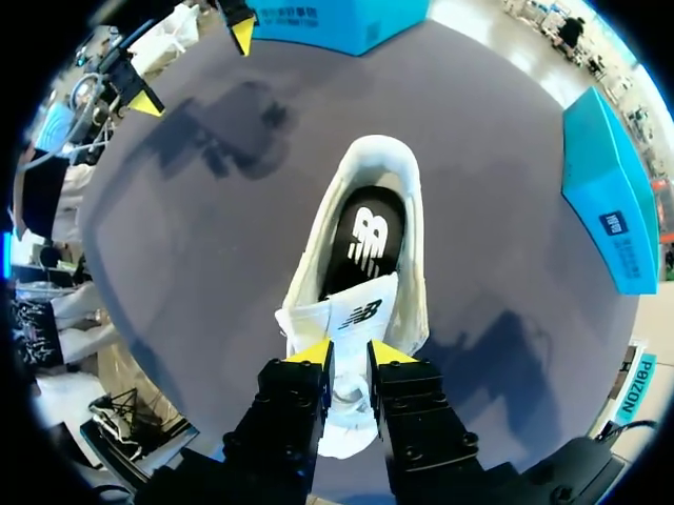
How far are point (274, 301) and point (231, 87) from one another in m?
0.359

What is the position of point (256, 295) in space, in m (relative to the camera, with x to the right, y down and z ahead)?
(-0.104, 0.040, 0.223)

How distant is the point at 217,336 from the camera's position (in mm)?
219

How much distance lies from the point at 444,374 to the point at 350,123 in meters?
0.322

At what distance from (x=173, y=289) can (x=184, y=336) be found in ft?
0.208

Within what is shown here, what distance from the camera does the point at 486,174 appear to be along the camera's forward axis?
23.4 cm

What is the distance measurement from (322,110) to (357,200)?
0.162m

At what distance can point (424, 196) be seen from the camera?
232mm

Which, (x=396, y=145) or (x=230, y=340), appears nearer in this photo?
(x=396, y=145)

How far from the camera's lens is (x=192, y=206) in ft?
0.761

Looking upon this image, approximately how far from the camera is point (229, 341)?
0.716 feet

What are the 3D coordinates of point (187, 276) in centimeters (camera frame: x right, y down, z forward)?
(-20.8, 2.2, 22.5)

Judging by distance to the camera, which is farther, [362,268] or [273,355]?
[273,355]

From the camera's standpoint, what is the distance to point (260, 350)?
0.218 metres

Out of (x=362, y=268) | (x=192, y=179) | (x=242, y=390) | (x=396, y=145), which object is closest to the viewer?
(x=396, y=145)

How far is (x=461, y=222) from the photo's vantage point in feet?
0.752

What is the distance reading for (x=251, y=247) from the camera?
0.227 m

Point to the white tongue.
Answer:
(355,314)
